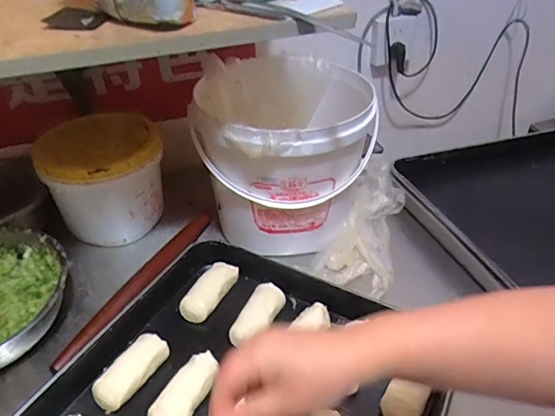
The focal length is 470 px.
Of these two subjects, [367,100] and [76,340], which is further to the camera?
[367,100]

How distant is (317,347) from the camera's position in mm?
344

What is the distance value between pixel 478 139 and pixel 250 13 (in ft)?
3.930

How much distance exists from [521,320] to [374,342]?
0.350ft

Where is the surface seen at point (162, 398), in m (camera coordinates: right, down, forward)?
(-0.129, 0.215, 0.527)

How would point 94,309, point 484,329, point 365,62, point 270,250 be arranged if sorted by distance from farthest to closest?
point 365,62 → point 270,250 → point 94,309 → point 484,329

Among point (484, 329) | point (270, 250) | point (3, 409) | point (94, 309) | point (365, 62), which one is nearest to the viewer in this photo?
point (484, 329)

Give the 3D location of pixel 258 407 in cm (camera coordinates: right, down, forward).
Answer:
(-1.4, 14.4, 33.8)

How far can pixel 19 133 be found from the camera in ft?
2.720

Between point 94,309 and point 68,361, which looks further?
point 94,309

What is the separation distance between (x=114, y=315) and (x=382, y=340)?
0.399 m

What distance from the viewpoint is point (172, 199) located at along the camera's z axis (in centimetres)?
91.4

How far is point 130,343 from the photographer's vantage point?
1.981 ft

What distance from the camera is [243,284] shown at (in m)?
0.696

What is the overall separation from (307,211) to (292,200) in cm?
3.8

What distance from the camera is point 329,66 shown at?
2.585 feet

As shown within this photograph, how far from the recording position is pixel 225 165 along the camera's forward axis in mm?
657

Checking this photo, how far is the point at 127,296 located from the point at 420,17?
77.2 centimetres

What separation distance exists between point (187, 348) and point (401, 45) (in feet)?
2.436

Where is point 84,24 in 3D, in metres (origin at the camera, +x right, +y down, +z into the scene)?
(-0.208, -0.198, 0.504)

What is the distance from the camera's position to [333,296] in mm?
649

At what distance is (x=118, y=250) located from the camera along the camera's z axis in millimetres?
771

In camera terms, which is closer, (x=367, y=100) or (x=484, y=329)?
(x=484, y=329)
